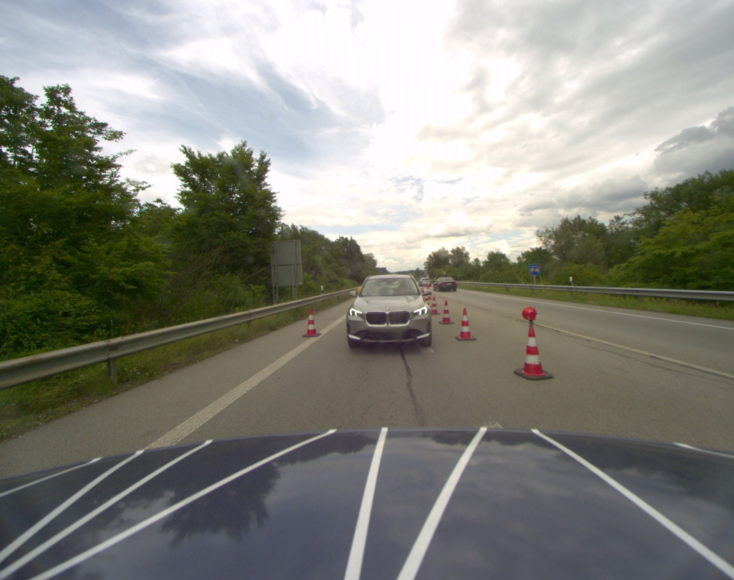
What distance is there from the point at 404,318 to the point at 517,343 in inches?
128

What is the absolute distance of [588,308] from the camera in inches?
489

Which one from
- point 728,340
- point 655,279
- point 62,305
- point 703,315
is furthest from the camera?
point 655,279

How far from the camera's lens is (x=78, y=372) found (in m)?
4.27

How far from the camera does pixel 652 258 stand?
1390 cm

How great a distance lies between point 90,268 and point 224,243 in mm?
7165

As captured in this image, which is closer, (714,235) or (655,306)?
(655,306)

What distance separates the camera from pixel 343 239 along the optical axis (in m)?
51.0

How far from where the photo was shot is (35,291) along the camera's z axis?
6454 millimetres

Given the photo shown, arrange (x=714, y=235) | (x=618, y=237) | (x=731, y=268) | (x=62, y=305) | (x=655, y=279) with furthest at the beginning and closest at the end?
1. (x=618, y=237)
2. (x=655, y=279)
3. (x=714, y=235)
4. (x=731, y=268)
5. (x=62, y=305)

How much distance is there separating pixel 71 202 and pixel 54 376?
5.00 m

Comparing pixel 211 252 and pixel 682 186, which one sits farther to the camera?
pixel 682 186

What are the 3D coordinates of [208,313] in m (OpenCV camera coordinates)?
(-5.53, 0.83, 10.72)

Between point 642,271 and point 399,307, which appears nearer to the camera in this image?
point 399,307

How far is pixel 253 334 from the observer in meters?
9.24

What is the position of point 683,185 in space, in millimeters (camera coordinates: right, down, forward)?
(64474, -21271, 54802)

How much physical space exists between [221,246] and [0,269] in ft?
26.5

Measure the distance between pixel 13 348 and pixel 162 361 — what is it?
193 cm

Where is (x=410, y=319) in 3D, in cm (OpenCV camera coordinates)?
(88, 58, 569)

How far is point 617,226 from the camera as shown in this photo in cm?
5887

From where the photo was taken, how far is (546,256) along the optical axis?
44809mm

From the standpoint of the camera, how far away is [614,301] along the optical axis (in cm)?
1365

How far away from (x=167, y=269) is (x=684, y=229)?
21.7 m
